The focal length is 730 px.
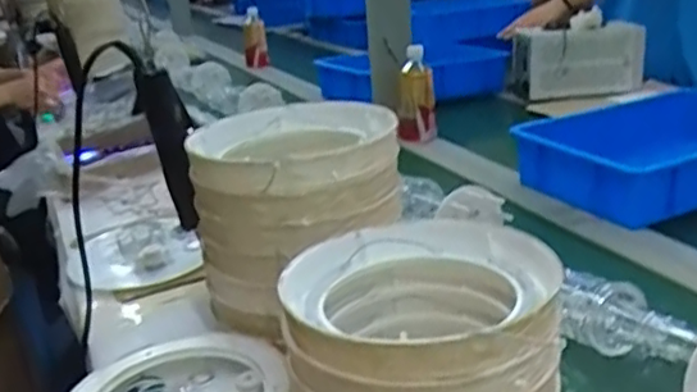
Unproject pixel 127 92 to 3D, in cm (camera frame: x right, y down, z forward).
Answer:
(-45.0, -21.0, 149.2)

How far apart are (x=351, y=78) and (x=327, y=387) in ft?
3.692

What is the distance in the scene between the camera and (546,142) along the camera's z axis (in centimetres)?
110.0

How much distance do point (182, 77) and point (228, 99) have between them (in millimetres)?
470

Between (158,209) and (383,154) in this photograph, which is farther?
(158,209)

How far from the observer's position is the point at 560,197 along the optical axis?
1.053 metres

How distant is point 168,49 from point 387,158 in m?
1.565

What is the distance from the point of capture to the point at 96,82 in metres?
1.532

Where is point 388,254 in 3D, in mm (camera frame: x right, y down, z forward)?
(37, 53, 670)

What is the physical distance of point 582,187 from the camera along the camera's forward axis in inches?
40.19

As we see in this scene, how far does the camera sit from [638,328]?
0.720 m

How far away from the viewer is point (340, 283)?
63.7cm

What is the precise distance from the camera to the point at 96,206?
1200mm

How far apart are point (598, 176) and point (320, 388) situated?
61.9cm

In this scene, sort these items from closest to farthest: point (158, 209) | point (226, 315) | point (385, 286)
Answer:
point (385, 286), point (226, 315), point (158, 209)

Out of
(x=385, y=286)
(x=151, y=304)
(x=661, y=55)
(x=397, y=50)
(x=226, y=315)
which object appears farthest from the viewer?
(x=661, y=55)

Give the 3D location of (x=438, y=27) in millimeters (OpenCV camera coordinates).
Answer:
(214, -399, 1737)

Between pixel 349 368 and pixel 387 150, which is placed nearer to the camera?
pixel 349 368

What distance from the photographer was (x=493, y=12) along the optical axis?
1.806 m

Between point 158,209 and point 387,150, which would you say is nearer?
point 387,150

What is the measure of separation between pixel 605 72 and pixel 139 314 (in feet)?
3.710

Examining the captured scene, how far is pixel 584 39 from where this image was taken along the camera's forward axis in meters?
1.552

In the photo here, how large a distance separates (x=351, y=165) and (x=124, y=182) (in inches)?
28.03
